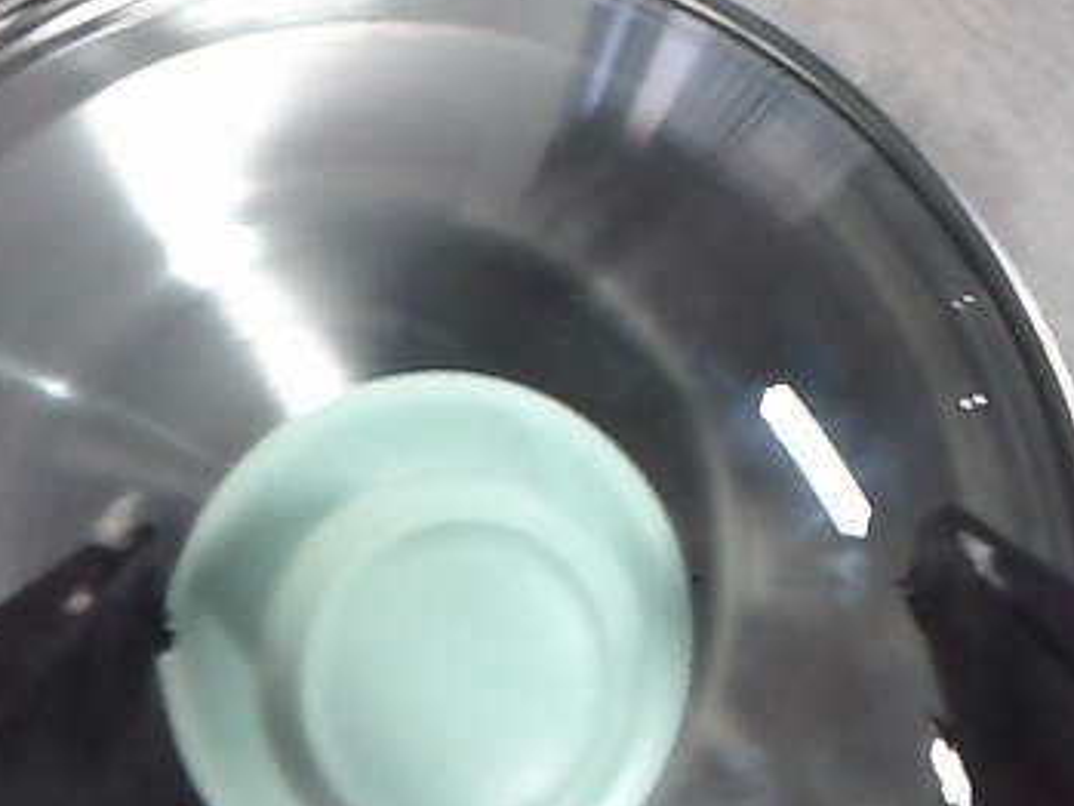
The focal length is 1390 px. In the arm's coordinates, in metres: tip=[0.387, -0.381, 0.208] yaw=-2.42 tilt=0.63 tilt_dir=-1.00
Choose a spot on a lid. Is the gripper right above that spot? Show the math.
Lid: at (306, 192)
Spot straight below the gripper: (554, 558)
Gap right in the image ≈ -0.025 m
Gap up in the image ≈ 0.040 m
Image right, in the arm's axes = (cos(yaw), sin(yaw)) = (cos(-2.42), sin(-2.42)) = (-0.751, -0.661)
Image up, in the arm's axes = (-sin(yaw), cos(yaw)) = (0.661, -0.751)
Move = gap right · image right + gap up · image up = -0.025 · (-0.751, -0.661) + 0.040 · (0.661, -0.751) = (0.045, -0.014) m
Target = tip + move = (0.387, -0.381) + (0.045, -0.014) = (0.432, -0.395) m
Distance to move = √(0.045² + (-0.014)²) = 0.047 m
Lined up (within 0.02 m)? 0.047 ≥ 0.02, so no
